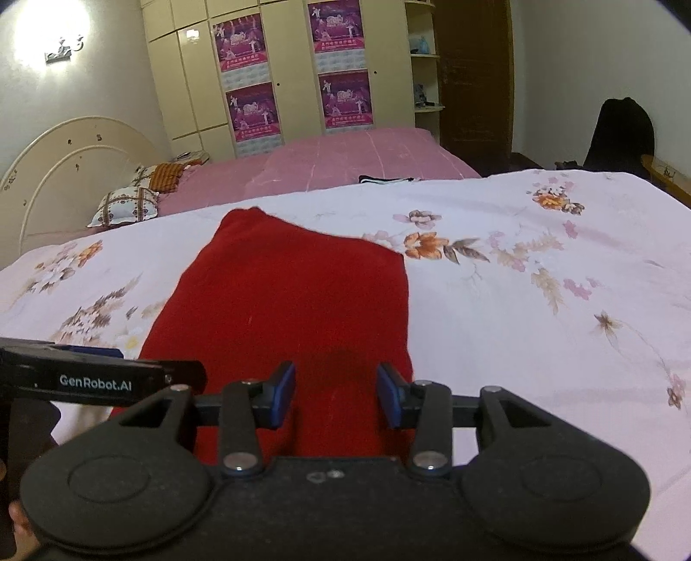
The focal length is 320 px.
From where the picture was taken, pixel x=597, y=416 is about 6 inches away.
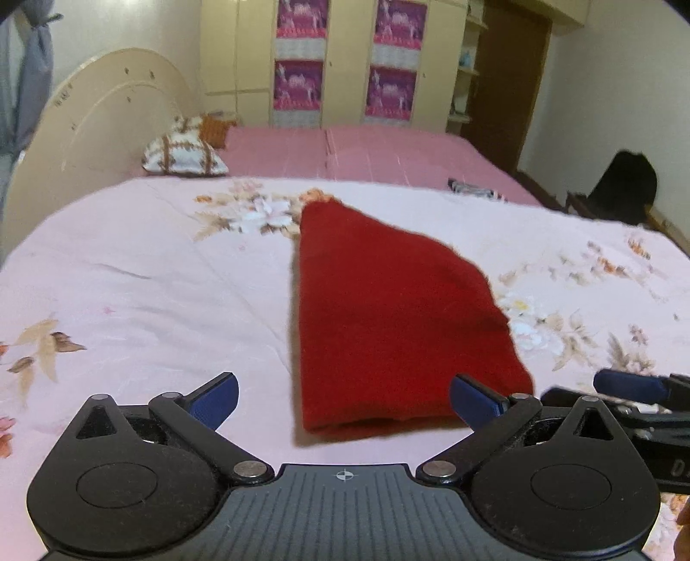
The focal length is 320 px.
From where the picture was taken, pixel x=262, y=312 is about 13 inches away.
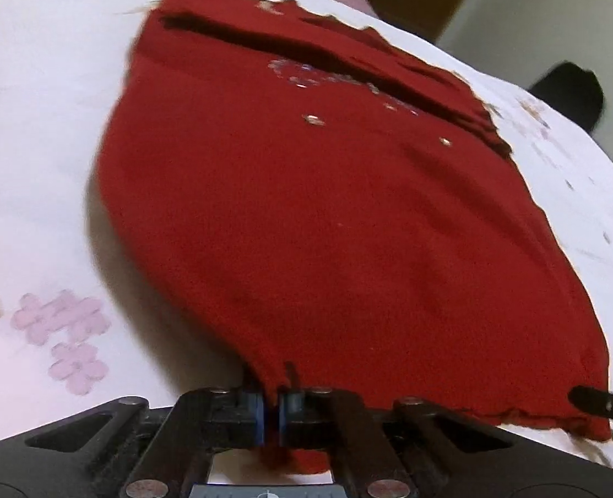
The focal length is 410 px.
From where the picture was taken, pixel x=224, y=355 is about 6 inches away.
